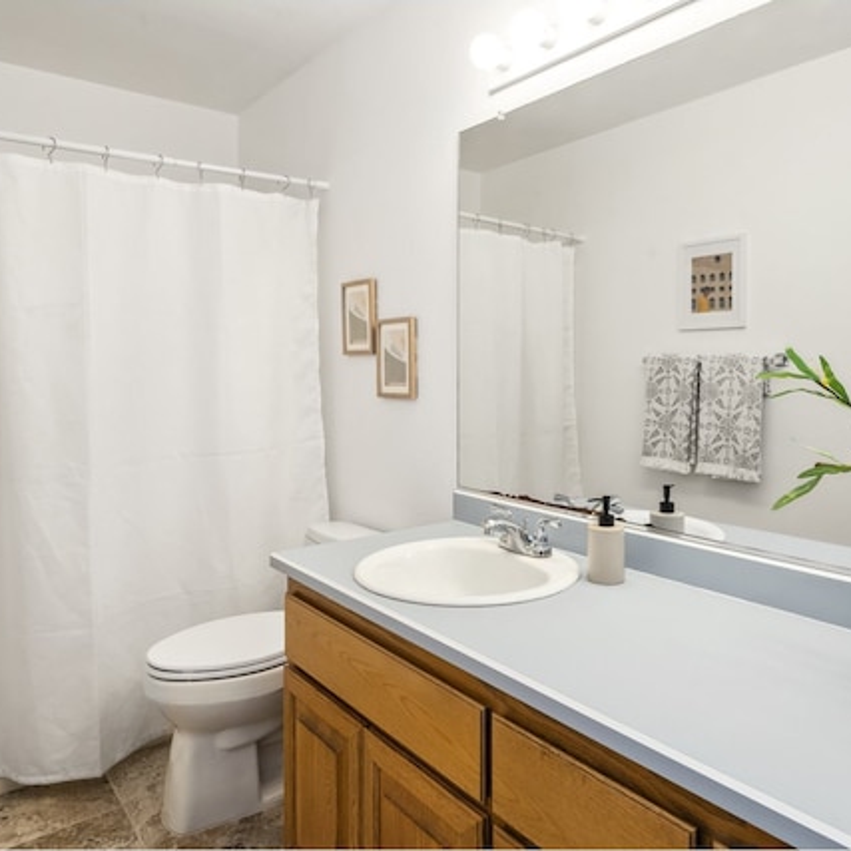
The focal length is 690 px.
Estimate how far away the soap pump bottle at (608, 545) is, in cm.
135.9
